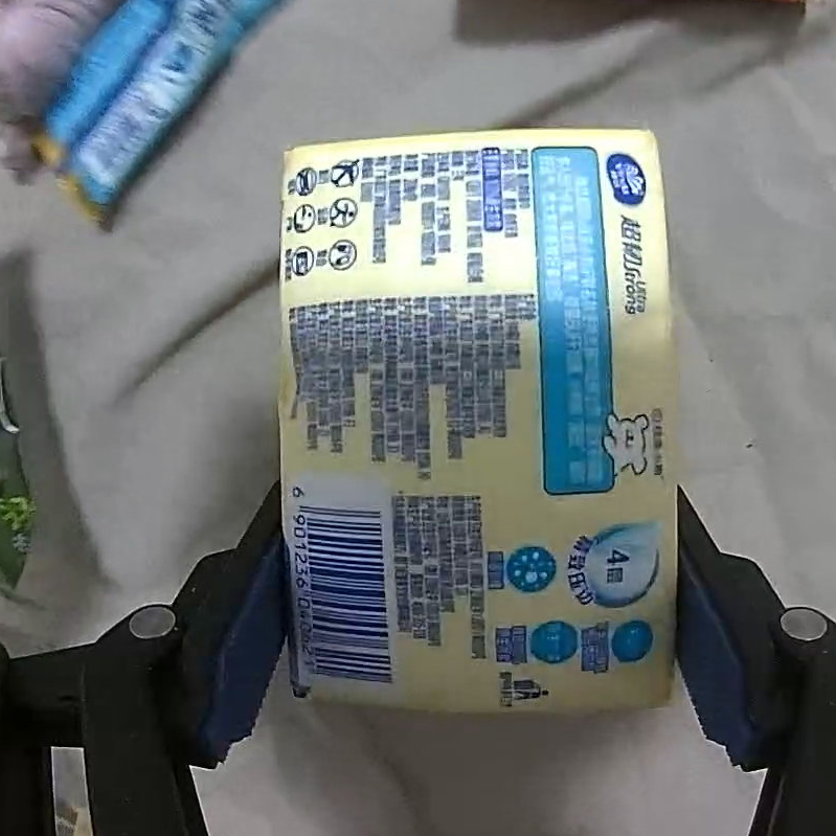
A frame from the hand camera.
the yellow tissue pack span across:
2.1 inches
